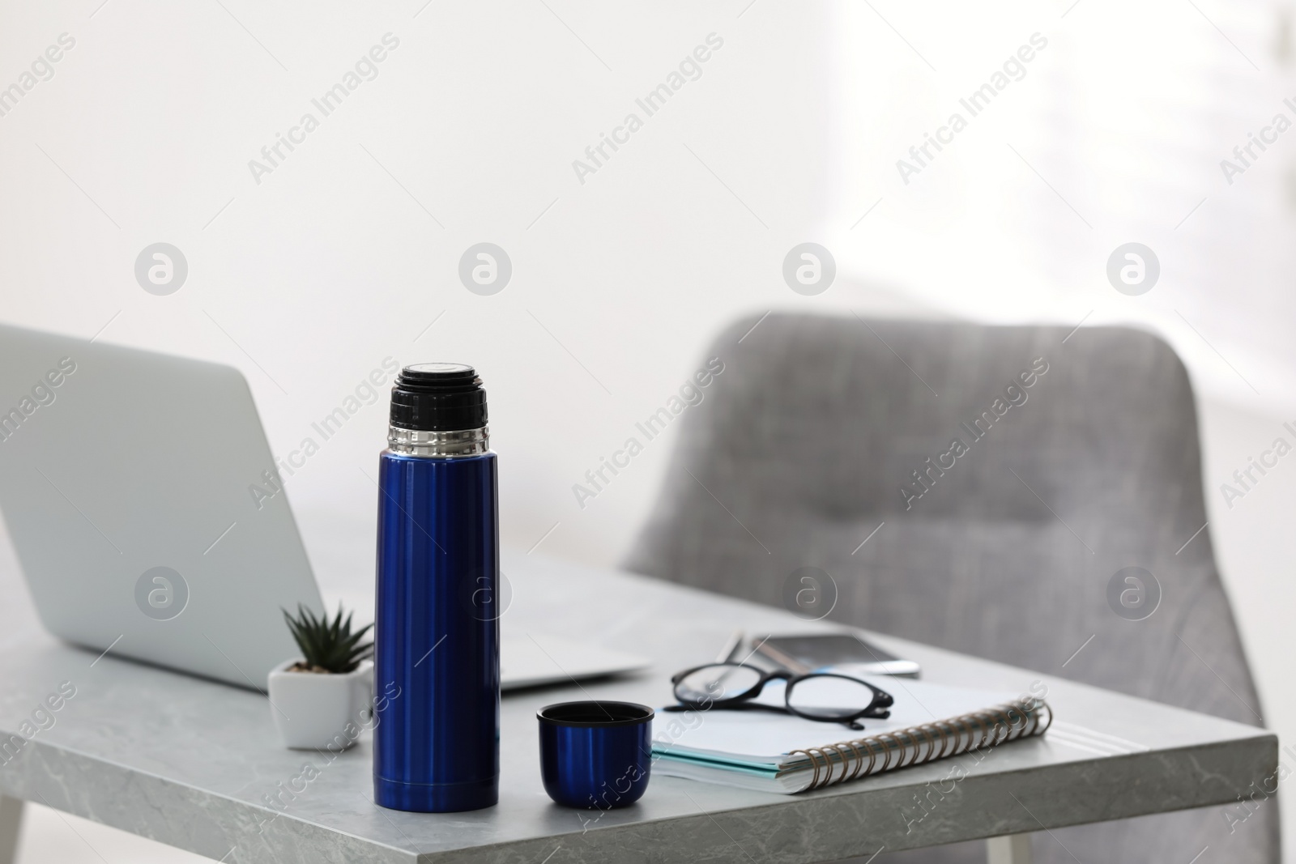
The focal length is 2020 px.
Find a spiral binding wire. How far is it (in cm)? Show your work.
Pixel: (926, 749)
Endpoints: (788, 754), (1050, 712)
Span in the image = sqrt((1050 - 788)^2 + (754 - 712)^2) = 265 px
Real span ≈ 14.9 cm
Distance from the camera = focal length * real span / span in the image = 2020 * 14.9 / 265 = 113.6 cm
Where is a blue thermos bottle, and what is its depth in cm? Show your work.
Pixel: (436, 600)
Endpoints: (436, 810), (440, 363)
Span in the image = sqrt((440 - 436)^2 + (810 - 363)^2) = 447 px
Real span ≈ 22.6 cm
Distance from the camera = focal length * real span / span in the image = 2020 * 22.6 / 447 = 102.1 cm
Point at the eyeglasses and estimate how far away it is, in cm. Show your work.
Pixel: (795, 695)
Endpoints: (671, 682), (891, 705)
Span in the image = sqrt((891 - 671)^2 + (705 - 682)^2) = 221 px
Real span ≈ 13.2 cm
Distance from the camera = focal length * real span / span in the image = 2020 * 13.2 / 221 = 120.7 cm
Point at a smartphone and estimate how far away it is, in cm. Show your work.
Pixel: (833, 654)
Endpoints: (757, 643), (918, 665)
Span in the image = sqrt((918 - 757)^2 + (665 - 643)^2) = 162 px
Real span ≈ 11.1 cm
Distance from the camera = focal length * real span / span in the image = 2020 * 11.1 / 162 = 138.4 cm
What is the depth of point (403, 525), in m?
1.021
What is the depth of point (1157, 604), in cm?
171.7
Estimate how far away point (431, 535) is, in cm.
101.6
